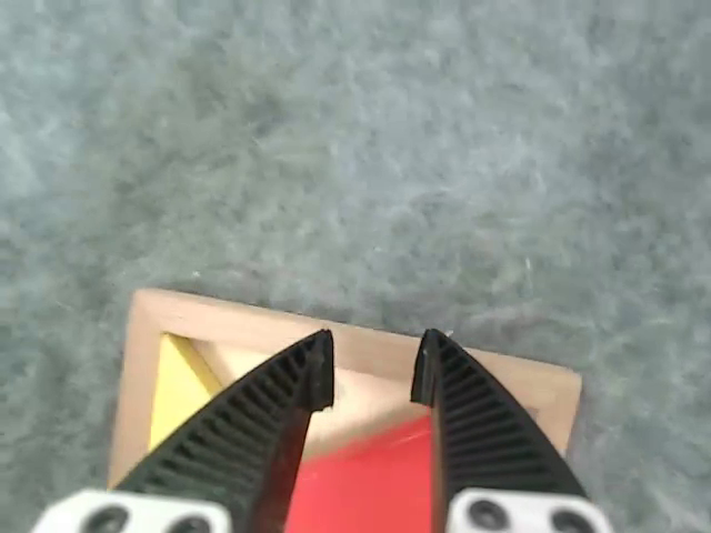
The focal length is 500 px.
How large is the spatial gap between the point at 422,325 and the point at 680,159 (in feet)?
0.263

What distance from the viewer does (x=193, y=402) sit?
0.439 feet

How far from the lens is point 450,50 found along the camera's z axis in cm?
13.0

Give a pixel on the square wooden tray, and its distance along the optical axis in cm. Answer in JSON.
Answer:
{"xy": [221, 320], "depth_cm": 13.5}

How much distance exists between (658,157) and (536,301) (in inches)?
1.92

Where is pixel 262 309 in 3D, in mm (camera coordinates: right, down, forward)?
(-29, 12, 138)

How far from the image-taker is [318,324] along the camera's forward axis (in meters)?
0.135

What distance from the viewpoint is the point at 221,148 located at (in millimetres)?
136

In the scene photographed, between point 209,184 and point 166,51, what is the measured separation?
3.6 cm

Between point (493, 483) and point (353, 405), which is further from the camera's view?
point (353, 405)

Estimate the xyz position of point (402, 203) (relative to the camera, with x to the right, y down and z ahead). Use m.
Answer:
(0.010, -0.017, 0.136)

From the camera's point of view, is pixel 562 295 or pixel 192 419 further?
pixel 562 295

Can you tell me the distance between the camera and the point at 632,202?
0.133 m

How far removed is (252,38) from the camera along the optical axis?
13.2 cm

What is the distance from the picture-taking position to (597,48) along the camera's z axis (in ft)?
0.421

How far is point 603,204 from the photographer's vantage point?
0.437ft

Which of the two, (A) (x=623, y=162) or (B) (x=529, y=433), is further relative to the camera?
(A) (x=623, y=162)

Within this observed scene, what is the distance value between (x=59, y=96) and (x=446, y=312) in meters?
0.120
